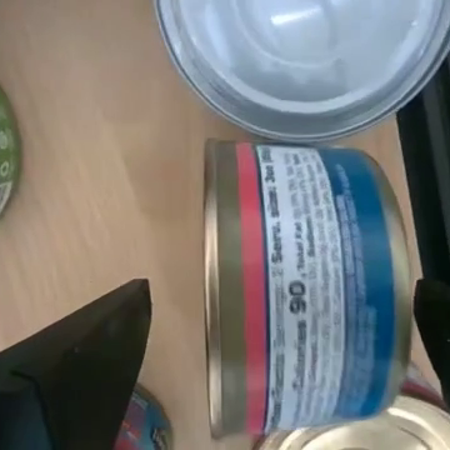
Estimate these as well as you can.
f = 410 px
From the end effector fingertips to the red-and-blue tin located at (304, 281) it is 2.3 cm.
